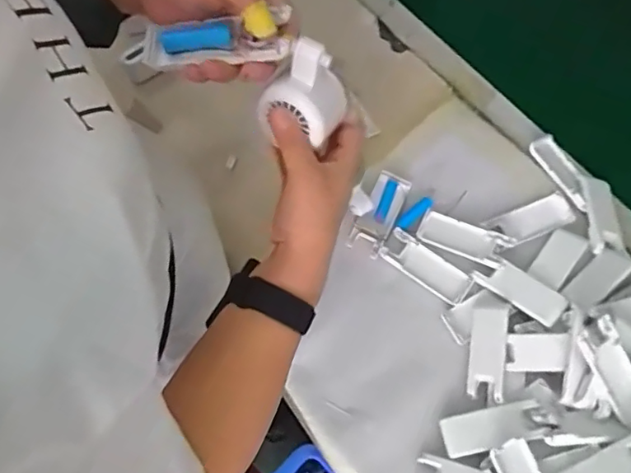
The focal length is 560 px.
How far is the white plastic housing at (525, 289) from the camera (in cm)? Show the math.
Endpoints: (476, 271), (557, 320)
Actual span ≈ 10.5 cm
Apparent span = √((557 − 476)² + (320 − 271)²) = 95 px
Depth = focal length × actual span ÷ apparent span = 560 × 10.5 ÷ 95 = 61.9 cm
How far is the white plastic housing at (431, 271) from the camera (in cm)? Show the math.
Endpoints: (390, 238), (468, 292)
Actual span ≈ 11.0 cm
Apparent span = √((468 − 390)² + (292 − 238)²) = 95 px
Depth = focal length × actual span ÷ apparent span = 560 × 11.0 ÷ 95 = 64.8 cm
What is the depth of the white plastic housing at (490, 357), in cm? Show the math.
Endpoints: (495, 298), (488, 403)
Actual span ≈ 11.4 cm
Apparent span = √((495 − 488)² + (403 − 298)²) = 105 px
Depth = focal length × actual span ÷ apparent span = 560 × 11.4 ÷ 105 = 60.8 cm
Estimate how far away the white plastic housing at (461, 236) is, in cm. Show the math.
Endpoints: (418, 228), (506, 262)
Actual span ≈ 11.0 cm
Apparent span = √((506 − 418)² + (262 − 228)²) = 94 px
Depth = focal length × actual span ÷ apparent span = 560 × 11.0 ÷ 94 = 65.5 cm
